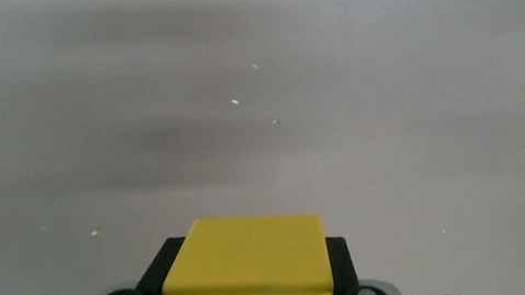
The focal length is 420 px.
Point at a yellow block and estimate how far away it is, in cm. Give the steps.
Pixel: (248, 290)
Edge pixels: (163, 290), (332, 290)
Size in pixels = 332 - 163 = 169 px
Physical size ≈ 4.9 cm
Depth = focal length * physical size / size in pixels = 420 * 4.9 / 169 = 12.2 cm
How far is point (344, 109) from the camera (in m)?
0.36
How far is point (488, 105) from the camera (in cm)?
36.0
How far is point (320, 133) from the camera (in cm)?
36.0
